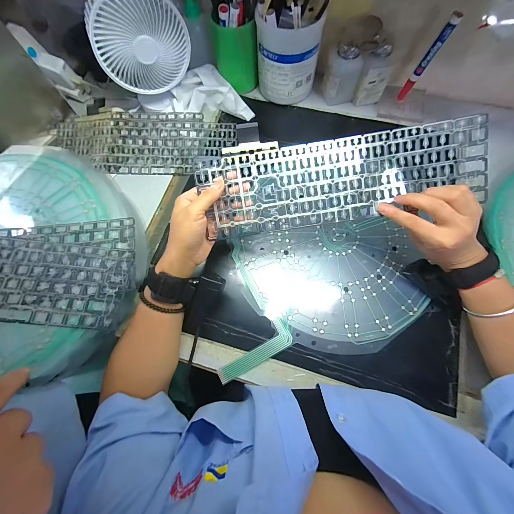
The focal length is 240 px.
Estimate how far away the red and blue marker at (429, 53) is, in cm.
41.2
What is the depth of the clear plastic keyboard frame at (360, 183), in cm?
30.8
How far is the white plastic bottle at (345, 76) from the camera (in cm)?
45.7
